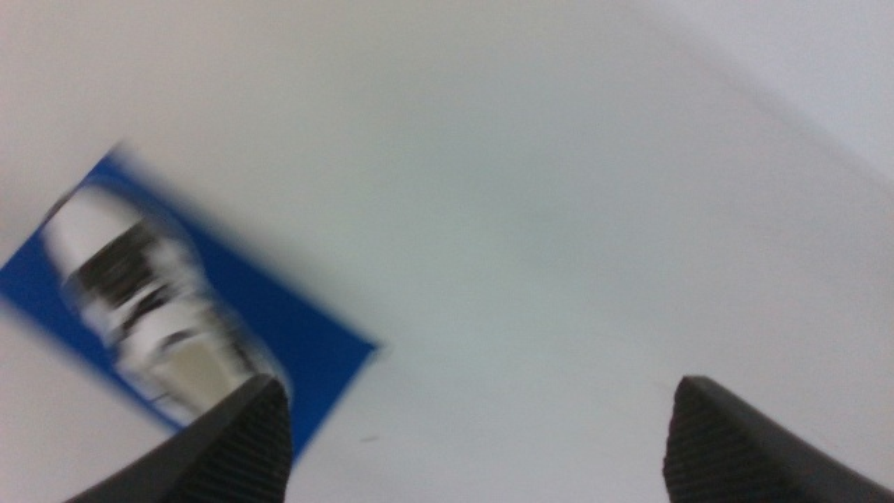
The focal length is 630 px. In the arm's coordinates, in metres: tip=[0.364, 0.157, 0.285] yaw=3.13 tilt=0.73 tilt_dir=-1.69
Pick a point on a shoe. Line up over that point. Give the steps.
Shoe: at (147, 302)
Going straight down, the gripper lands at: (417, 470)
Offset right in the picture ≈ -0.135 m
Offset up in the picture ≈ 0.072 m
Picture right, in the arm's axes = (cos(yaw), sin(yaw)) = (cos(3.13), sin(3.13)) = (-1.000, 0.012)
Picture up, in the arm's axes = (-sin(yaw), cos(yaw)) = (-0.012, -1.000)
Move = offset right · picture right + offset up · picture up = -0.135 · (-1.000, 0.012) + 0.072 · (-0.012, -1.000) = (0.134, -0.074) m
Goal = tip + move = (0.364, 0.157) + (0.134, -0.074) = (0.498, 0.083) m
Distance to move = √(0.134² + (-0.074)²) = 0.153 m
Lined up already (within 0.02 m)? 0.153 ≥ 0.02, so no
